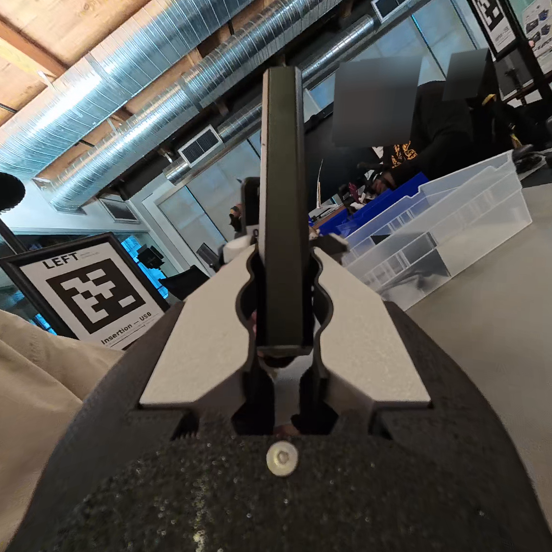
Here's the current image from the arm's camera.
Camera-to-spot at pixel <43, 2> range in centimetres?
220.2cm.
Tell me the distance between the camera and the spot at pixel <17, 37>. Use centimetres.
225.0cm.
Any idea how far the spot at pixel <17, 37> is from the spot at pixel <503, 213> in centimetres?
354.7cm.
Depth-wise, the spot at pixel <233, 57> or the spot at pixel <69, 351>: which comes first?
The spot at pixel <69, 351>.
